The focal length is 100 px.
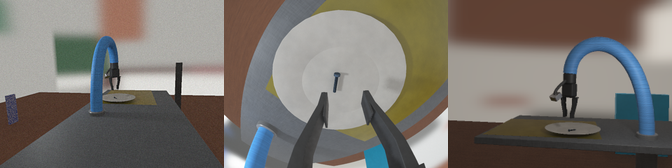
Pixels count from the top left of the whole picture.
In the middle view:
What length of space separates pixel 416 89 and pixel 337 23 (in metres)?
0.26

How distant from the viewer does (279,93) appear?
180mm

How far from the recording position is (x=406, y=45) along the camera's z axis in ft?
0.48

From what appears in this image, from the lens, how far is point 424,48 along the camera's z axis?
14.7cm

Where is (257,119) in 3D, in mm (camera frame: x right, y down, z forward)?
(-290, 129, 266)

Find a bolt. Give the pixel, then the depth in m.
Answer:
[336, 76], 0.165 m

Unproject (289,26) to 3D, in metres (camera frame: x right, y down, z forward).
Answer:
(-0.074, -0.093, 0.129)

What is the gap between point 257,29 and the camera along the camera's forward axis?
809mm

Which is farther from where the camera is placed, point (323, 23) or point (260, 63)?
point (260, 63)

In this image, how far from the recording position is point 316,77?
0.583ft

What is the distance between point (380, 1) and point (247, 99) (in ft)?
1.31

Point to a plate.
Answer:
[343, 54]

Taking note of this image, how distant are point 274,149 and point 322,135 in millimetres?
445

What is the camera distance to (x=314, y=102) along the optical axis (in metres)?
0.21

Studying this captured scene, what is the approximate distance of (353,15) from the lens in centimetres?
11.1

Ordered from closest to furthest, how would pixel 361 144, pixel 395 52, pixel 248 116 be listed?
pixel 395 52 < pixel 248 116 < pixel 361 144

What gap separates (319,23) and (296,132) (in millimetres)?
329

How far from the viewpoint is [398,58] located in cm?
14.8

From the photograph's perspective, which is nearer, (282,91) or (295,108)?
(282,91)
